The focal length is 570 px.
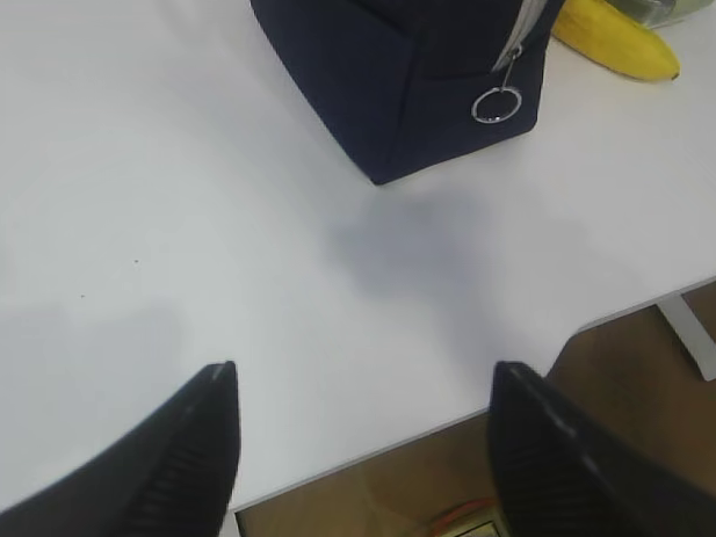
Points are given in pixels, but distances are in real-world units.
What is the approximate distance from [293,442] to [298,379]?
36mm

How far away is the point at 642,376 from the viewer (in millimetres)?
1182

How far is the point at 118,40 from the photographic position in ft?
1.53

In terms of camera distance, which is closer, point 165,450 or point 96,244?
point 165,450

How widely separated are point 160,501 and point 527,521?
6.1 centimetres

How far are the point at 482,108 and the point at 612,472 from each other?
0.31m

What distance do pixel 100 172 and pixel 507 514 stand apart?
0.38 m

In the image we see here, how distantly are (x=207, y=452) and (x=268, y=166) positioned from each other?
13.20 inches

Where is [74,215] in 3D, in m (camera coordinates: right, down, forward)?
(-0.191, -0.036, 0.387)

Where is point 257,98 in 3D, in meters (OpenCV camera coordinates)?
(-0.079, -0.133, 0.444)

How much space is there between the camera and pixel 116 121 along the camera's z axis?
0.43 metres

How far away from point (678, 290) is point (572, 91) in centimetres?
18.0

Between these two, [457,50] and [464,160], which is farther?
[464,160]

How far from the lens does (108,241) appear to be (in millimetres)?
379

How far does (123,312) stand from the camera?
0.36m

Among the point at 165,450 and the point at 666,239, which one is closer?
the point at 165,450

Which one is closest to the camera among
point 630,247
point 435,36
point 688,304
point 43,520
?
point 43,520

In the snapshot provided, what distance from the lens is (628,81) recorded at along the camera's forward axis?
1.541ft

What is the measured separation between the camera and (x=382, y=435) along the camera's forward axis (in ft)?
1.08

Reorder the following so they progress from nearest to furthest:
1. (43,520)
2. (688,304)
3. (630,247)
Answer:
(43,520) → (630,247) → (688,304)

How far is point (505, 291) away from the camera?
0.38 meters

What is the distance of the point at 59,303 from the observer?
35.7 centimetres

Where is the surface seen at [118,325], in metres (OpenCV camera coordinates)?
(-0.146, 0.035, 0.351)
